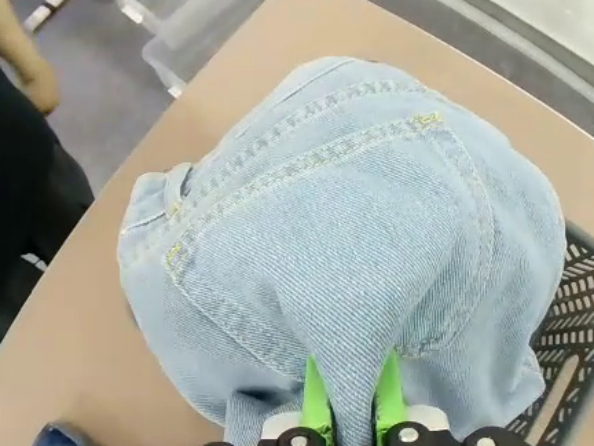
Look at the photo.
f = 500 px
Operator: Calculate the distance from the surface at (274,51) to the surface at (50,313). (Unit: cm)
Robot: Around 34.3 centimetres
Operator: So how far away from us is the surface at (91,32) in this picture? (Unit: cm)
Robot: Around 152.9 centimetres
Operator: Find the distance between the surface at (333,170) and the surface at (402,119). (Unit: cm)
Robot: Around 2.8 centimetres
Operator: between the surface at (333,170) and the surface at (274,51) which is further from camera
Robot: The surface at (274,51)
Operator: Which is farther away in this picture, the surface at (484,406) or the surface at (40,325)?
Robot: The surface at (40,325)
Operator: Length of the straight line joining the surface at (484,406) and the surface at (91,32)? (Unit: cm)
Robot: Around 172.9 centimetres
